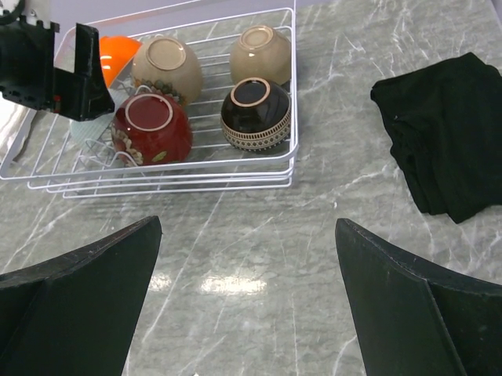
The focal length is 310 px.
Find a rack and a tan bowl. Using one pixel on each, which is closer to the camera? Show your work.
Rack: at (55, 166), depth ≈ 51.0 cm
Tan bowl: at (166, 66), depth ≈ 45.1 cm
Depths: 45.1 < 51.0
Closer to the camera: tan bowl
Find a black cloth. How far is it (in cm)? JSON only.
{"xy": [441, 109], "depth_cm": 39.4}
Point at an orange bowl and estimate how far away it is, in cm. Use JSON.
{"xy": [118, 50], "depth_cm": 48.1}
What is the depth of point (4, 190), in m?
0.56
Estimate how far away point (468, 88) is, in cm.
40.6
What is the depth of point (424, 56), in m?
0.47
